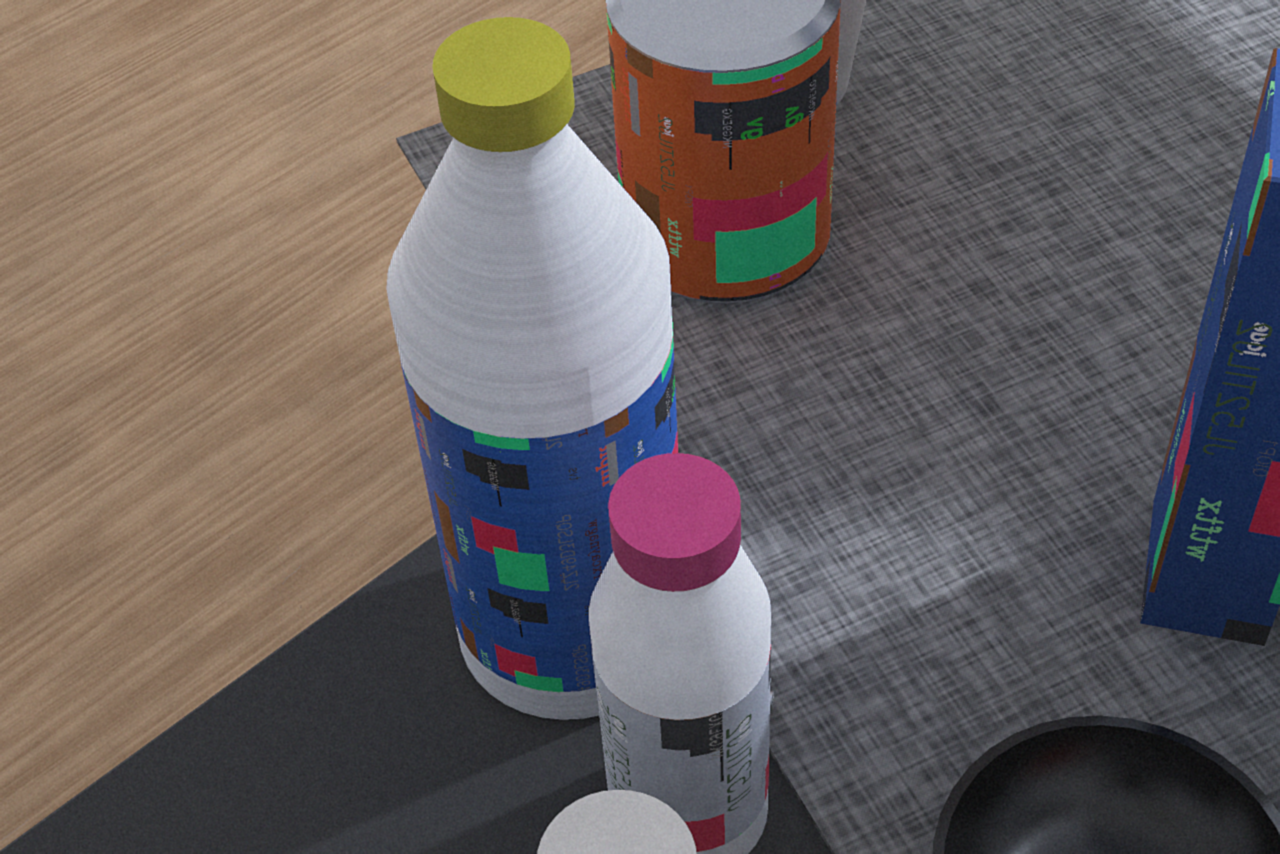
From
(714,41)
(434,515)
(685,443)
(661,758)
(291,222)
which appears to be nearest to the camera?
(661,758)

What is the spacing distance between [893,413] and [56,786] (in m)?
0.84

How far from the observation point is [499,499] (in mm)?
480

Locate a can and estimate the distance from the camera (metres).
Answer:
(728,136), 0.599 metres

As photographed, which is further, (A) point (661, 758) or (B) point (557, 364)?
(A) point (661, 758)

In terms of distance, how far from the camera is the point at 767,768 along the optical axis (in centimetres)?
51.5

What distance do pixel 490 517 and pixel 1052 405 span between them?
224mm

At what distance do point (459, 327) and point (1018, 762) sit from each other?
20.3 centimetres

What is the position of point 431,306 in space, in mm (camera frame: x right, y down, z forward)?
(-48, -28, 445)

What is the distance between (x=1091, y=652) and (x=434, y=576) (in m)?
0.20

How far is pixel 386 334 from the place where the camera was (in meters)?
1.53

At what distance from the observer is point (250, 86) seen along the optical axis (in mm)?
1732

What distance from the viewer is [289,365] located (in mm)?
1510

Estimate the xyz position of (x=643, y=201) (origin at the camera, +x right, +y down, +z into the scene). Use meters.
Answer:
(0.001, -0.075, 0.638)

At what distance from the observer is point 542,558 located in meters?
0.50

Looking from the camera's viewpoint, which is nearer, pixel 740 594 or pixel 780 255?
pixel 740 594

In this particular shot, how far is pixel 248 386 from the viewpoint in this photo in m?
1.50

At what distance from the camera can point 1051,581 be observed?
582mm
